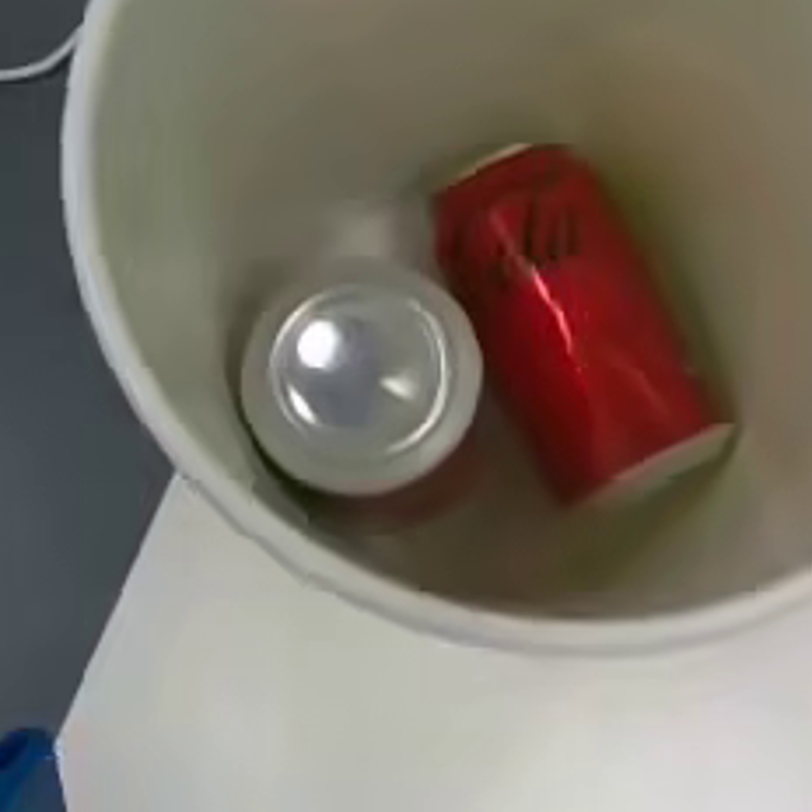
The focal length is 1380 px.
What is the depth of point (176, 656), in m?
0.475
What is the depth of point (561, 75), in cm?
42.2
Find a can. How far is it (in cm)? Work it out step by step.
Location: (554, 292)
Endpoints: (482, 163), (655, 487)
Apparent size = √((655 − 482)² + (487 − 163)²) = 367 px
True size ≈ 11.3 cm
Distance = focal length × true size ÷ apparent size = 1380 × 11.3 ÷ 367 = 42.5 cm
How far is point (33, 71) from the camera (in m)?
1.305
